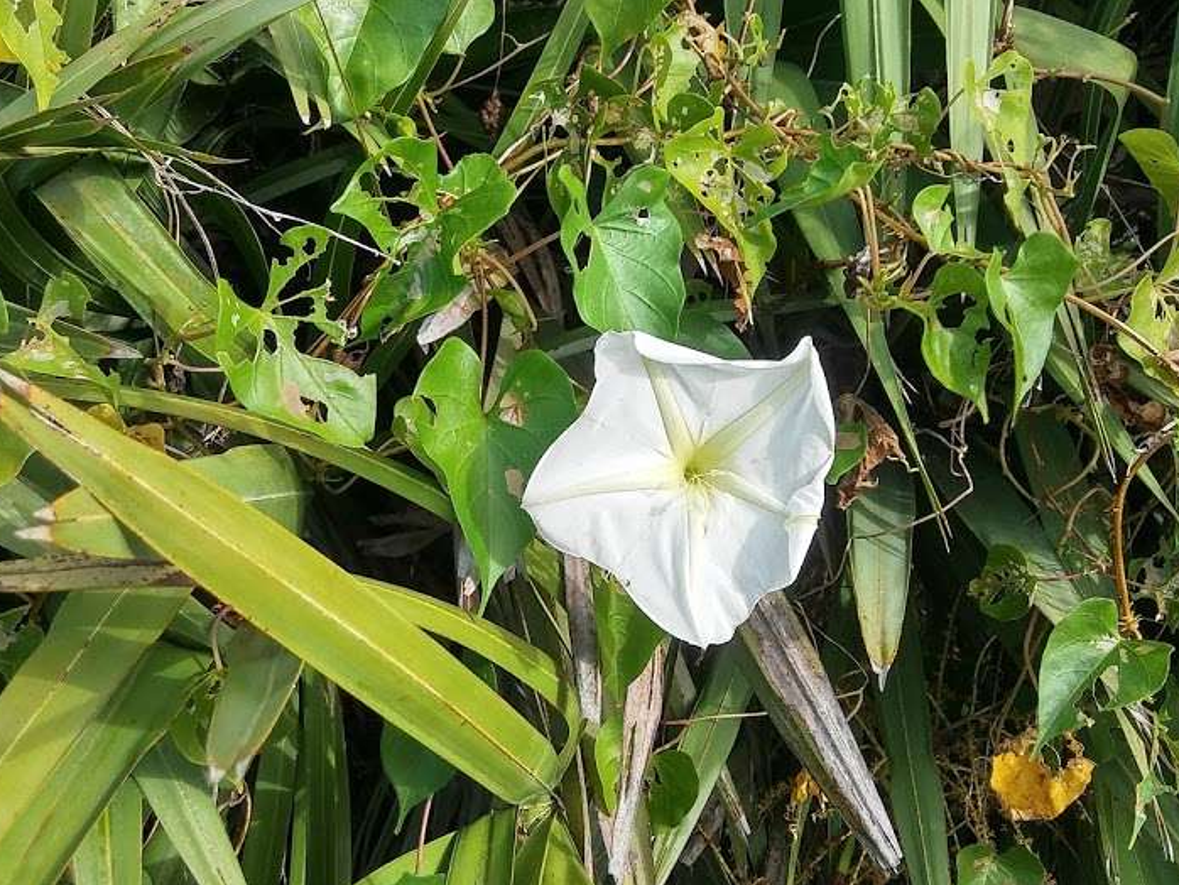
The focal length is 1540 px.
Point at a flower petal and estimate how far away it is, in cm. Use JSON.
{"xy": [671, 514], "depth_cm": 48.3}
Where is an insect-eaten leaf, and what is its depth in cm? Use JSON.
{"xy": [487, 443], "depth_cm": 49.0}
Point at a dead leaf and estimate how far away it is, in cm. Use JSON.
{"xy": [870, 456], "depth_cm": 55.1}
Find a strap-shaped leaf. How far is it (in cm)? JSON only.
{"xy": [284, 590], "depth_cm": 43.1}
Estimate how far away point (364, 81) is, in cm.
52.8
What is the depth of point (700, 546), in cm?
47.8
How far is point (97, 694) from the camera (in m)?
0.477
